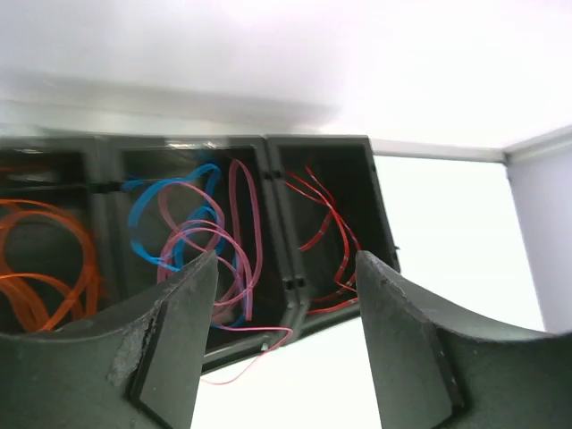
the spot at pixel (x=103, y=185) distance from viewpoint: 0.221 metres
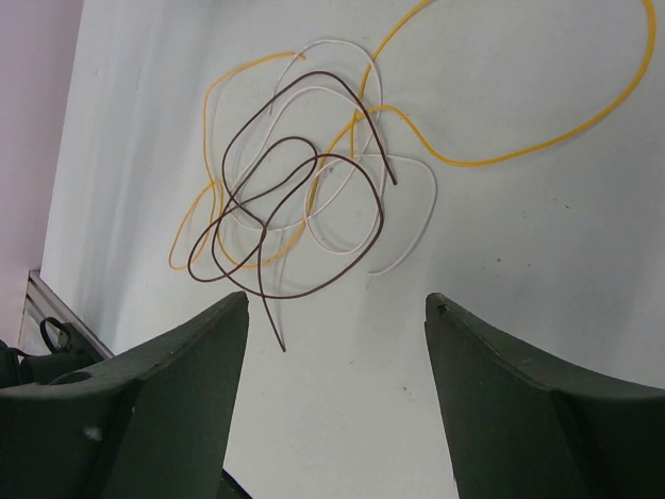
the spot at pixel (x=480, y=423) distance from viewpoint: 0.091 metres
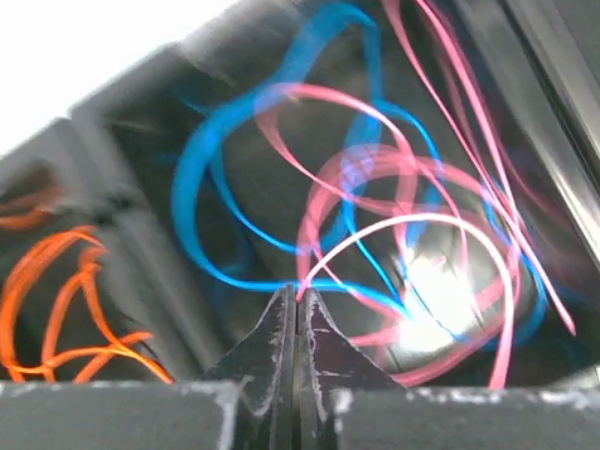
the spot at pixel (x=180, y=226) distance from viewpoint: 0.158 metres
